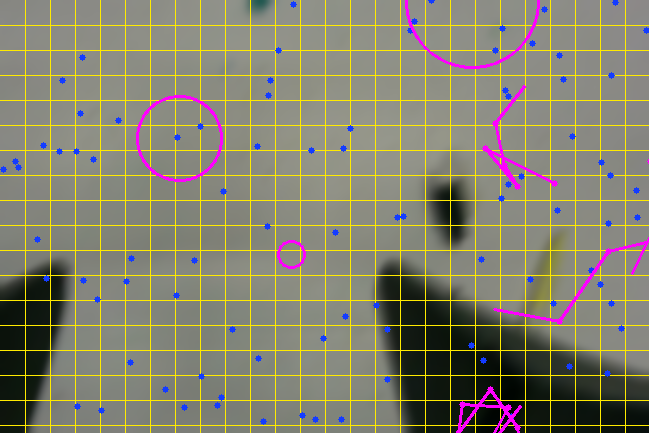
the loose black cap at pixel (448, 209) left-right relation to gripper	right
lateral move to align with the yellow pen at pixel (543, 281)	right 17.3 cm
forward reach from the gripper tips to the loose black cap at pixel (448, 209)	10.2 cm
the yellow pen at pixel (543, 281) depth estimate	30.1 cm
